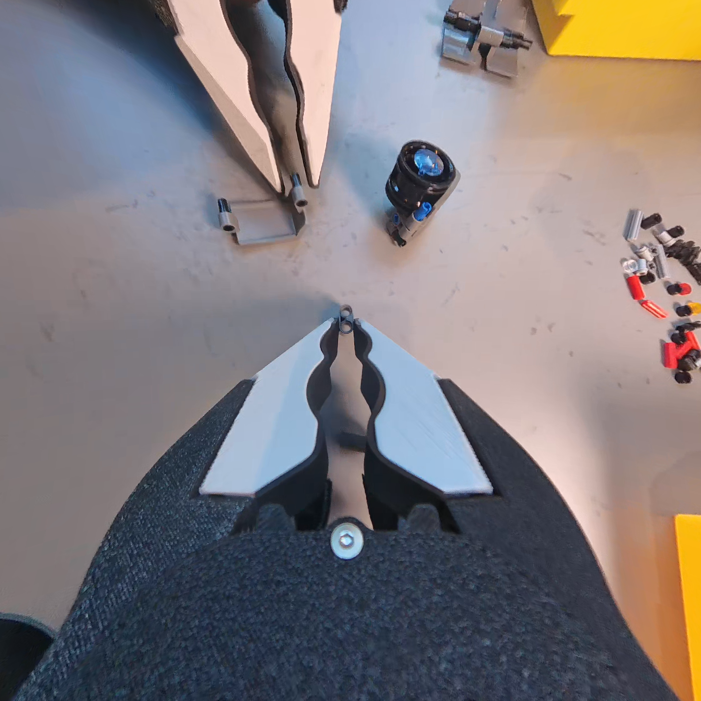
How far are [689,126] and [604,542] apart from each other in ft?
1.022

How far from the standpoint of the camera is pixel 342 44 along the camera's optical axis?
19.3 cm

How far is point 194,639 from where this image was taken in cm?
4.1

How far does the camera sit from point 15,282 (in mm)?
140

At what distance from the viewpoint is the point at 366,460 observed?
0.257ft

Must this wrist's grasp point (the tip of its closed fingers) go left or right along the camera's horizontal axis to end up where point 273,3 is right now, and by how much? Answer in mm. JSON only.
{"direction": "left", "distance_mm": 34}

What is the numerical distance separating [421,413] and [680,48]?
1.214 feet

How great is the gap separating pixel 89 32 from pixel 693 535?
433 millimetres

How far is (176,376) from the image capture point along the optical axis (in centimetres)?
14.4

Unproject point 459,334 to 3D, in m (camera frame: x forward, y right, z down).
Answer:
(0.170, 0.063, -0.009)

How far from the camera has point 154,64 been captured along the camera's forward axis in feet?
0.558

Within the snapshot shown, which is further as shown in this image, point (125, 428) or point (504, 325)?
point (504, 325)

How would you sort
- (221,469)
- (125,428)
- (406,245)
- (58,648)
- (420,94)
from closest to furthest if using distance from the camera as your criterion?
(58,648) < (221,469) < (125,428) < (406,245) < (420,94)

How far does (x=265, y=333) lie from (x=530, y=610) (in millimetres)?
140

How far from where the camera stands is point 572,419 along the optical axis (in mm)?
171

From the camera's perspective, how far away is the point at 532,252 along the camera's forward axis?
0.187m

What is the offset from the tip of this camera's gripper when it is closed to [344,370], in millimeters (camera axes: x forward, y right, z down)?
(4, -3, 25)

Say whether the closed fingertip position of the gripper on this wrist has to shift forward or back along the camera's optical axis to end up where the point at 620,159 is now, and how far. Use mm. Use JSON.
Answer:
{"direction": "forward", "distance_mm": 59}

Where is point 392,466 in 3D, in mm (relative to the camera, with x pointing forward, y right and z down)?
(69, 10, 27)

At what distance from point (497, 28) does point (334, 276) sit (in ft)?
0.670

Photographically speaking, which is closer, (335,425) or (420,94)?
(335,425)

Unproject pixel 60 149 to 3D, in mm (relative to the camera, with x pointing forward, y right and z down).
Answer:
(154, -152, -106)

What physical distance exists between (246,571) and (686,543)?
23.8 centimetres

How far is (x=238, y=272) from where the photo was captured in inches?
6.20

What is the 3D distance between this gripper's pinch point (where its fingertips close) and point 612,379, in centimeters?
16.5

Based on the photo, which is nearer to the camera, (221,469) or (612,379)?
(221,469)

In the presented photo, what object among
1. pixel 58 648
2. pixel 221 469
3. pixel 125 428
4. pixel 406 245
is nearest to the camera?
pixel 58 648
